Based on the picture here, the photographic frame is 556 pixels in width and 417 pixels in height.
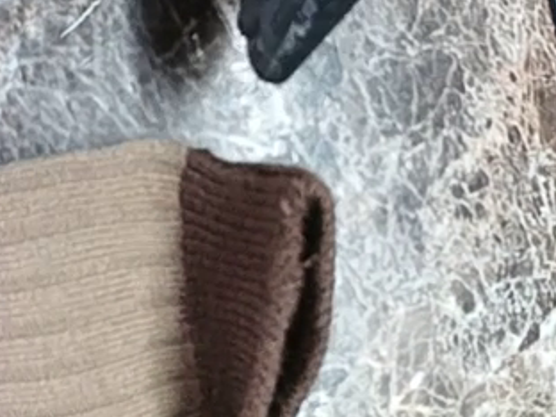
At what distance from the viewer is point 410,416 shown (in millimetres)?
114

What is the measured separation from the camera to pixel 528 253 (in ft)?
0.40

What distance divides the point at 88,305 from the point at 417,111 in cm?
6.7

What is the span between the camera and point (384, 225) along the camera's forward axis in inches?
4.31

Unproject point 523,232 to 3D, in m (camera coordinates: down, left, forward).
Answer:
(0.006, -0.052, 0.122)

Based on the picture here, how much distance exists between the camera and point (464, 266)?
11.7cm

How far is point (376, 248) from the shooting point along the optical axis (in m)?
0.11

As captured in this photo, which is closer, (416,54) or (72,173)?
(72,173)

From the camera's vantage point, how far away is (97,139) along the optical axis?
9.0 cm

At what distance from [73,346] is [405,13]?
0.08 metres

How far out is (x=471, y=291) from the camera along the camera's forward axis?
118 mm

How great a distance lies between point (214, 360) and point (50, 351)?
0.97 inches

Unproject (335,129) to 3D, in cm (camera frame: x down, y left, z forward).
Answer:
(-1.4, -1.0, 10.5)

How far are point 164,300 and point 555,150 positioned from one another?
0.09 metres

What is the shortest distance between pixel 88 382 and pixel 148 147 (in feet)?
0.12

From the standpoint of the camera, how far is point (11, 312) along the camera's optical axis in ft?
0.27

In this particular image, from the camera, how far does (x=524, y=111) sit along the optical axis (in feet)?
0.40

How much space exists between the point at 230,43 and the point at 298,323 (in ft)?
0.15

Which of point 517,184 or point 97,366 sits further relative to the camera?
point 517,184

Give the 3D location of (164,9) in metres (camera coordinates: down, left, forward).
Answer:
(-0.032, 0.018, 0.093)

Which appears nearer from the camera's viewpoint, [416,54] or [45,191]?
[45,191]
